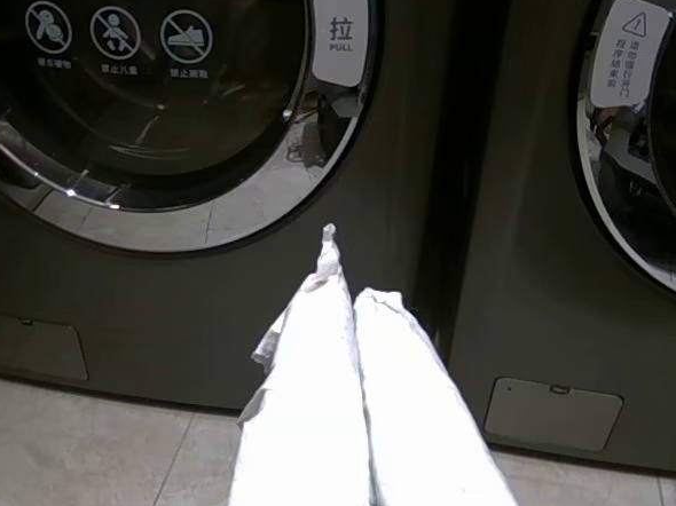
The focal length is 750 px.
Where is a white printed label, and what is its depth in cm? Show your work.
Pixel: (635, 26)
Endpoints: (597, 46), (654, 63)
Span in the image = √((654 − 597)² + (63 − 46)²) = 59 px
True span ≈ 5.5 cm
Depth = focal length × true span ÷ span in the image = 750 × 5.5 ÷ 59 = 69.9 cm
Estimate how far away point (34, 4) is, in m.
0.777
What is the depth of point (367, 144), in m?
0.815
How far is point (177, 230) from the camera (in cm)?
91.5
